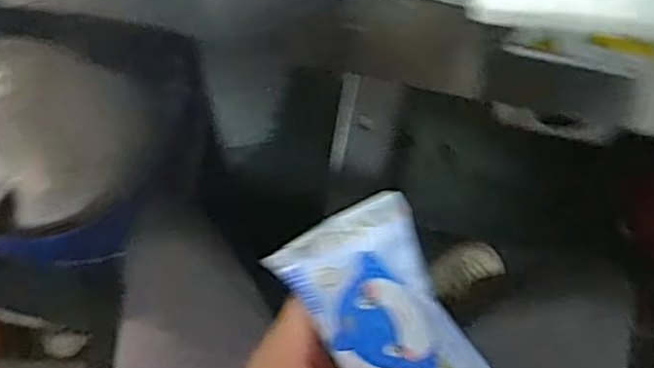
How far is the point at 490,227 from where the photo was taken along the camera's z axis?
56.81 inches

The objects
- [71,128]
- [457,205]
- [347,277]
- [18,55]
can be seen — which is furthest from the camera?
[457,205]

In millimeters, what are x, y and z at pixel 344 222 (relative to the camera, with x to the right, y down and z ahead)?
(8, 23, 397)

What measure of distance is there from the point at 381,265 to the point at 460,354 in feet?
0.244

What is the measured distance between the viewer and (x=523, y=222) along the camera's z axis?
1401 mm

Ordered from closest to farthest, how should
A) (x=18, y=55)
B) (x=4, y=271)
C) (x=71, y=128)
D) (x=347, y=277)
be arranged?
(x=347, y=277), (x=18, y=55), (x=71, y=128), (x=4, y=271)

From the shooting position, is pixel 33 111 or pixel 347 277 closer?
pixel 347 277

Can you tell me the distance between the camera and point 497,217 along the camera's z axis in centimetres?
142.9

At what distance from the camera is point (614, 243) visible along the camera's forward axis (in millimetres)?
1295

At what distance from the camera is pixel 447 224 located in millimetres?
1489

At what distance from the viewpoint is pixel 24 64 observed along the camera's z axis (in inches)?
31.97

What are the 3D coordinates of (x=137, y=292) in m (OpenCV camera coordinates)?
(-0.214, 0.122, 0.720)

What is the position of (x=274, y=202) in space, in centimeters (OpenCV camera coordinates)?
(-10.4, 3.3, 124.0)

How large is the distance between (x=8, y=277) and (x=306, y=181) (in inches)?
21.99

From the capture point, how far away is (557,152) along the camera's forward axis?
130.5 cm

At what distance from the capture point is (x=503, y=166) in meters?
1.384

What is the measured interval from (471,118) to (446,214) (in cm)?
22.5

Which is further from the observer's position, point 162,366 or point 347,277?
point 162,366

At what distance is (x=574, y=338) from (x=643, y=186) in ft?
1.931

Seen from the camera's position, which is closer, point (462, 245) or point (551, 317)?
point (551, 317)

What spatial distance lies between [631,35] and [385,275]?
272 mm

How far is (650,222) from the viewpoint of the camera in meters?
1.226

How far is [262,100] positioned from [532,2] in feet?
2.898
